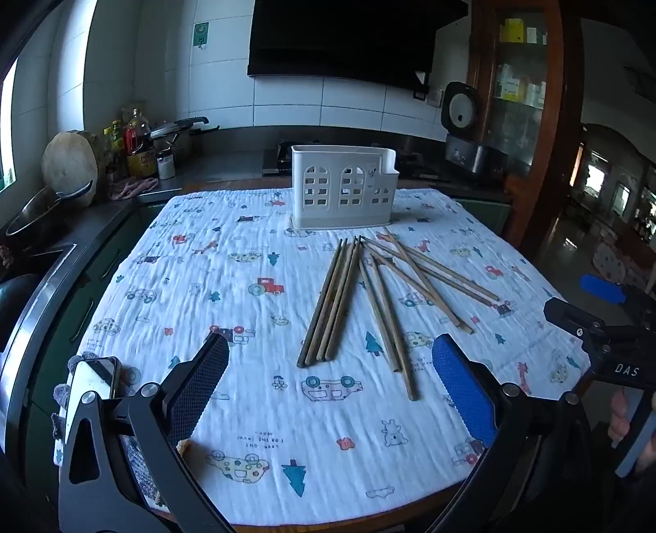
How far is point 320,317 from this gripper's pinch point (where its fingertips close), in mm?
150

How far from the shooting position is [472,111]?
1034 mm

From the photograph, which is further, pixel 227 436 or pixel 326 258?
pixel 326 258

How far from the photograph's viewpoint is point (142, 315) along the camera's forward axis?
0.820ft

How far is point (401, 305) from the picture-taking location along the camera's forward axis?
1.012 feet

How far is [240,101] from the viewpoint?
37.80 inches

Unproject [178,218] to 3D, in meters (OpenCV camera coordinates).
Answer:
(-0.329, -0.100, 0.467)

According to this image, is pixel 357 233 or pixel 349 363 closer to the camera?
pixel 349 363

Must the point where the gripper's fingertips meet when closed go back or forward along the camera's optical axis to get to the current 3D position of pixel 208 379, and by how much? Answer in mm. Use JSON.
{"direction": "back", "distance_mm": 46}

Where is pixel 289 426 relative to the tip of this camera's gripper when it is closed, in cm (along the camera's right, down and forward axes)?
(-3.5, 10.1, 4.9)

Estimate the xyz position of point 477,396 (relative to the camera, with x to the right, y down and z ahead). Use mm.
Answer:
(49, 44, 67)

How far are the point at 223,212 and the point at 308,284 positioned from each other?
0.29 meters

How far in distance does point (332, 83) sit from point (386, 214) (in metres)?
0.94

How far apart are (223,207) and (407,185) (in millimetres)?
560

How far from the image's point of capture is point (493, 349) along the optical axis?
251 millimetres

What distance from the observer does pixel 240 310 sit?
0.28m

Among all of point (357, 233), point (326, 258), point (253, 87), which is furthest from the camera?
point (253, 87)

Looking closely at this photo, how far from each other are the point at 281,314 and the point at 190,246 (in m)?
0.23

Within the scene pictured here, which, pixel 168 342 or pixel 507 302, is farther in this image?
pixel 507 302

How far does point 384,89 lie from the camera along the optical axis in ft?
3.46

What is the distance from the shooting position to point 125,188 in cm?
58.6

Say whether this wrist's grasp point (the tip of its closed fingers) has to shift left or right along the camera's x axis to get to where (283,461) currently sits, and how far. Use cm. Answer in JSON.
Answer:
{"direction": "left", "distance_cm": 3.8}

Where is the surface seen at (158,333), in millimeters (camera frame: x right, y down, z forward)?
(-199, 79, 235)

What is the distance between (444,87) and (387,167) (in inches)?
45.40

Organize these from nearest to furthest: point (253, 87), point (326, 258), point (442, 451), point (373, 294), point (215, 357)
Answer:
point (215, 357), point (442, 451), point (373, 294), point (326, 258), point (253, 87)

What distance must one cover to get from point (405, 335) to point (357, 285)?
9.8 centimetres

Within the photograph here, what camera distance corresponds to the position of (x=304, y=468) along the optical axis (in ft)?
0.49
